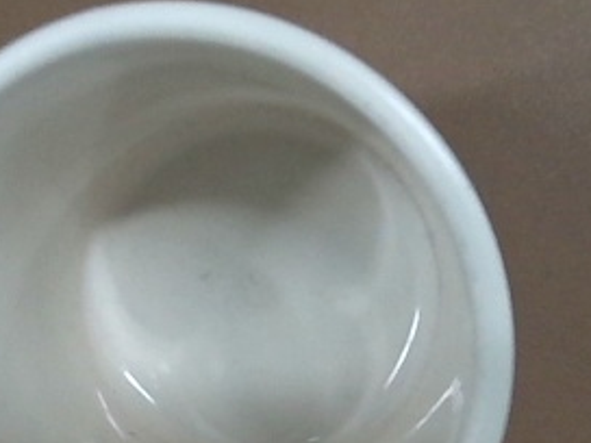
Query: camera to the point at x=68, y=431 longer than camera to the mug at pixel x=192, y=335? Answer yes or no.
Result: no
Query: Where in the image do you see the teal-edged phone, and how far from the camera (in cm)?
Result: No teal-edged phone in view, so I can't say.
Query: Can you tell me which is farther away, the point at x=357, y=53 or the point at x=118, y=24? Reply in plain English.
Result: Of the point at x=357, y=53 and the point at x=118, y=24, the camera is farther from the point at x=357, y=53.
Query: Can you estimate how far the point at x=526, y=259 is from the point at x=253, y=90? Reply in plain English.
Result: The 3D distance between the point at x=253, y=90 and the point at x=526, y=259 comes to 7.3 centimeters.
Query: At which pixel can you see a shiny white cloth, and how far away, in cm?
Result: There isn't a shiny white cloth in this view.
